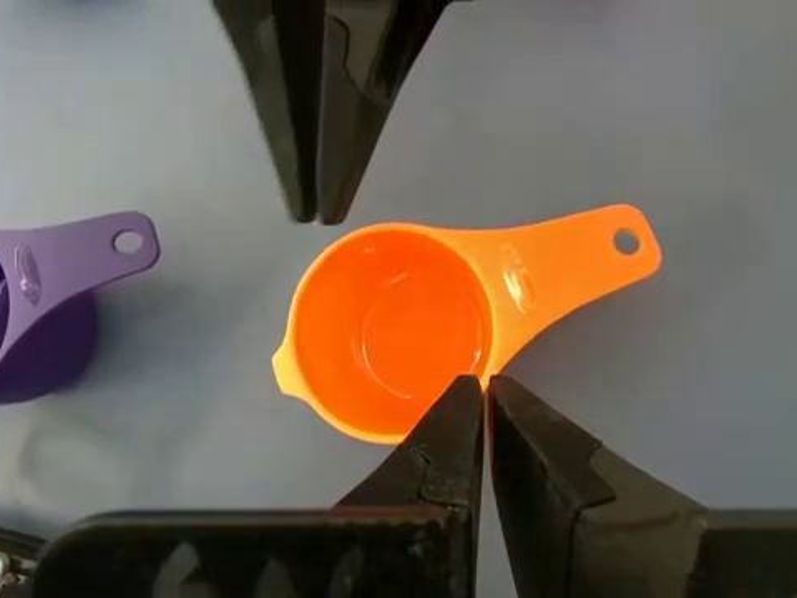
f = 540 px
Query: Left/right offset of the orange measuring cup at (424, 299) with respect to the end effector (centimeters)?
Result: 1.5 left
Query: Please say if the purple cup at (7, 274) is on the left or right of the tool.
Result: left
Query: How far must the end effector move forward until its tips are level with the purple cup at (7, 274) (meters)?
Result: 0.108
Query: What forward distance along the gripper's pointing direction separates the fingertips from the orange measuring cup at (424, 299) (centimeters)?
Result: 10.8
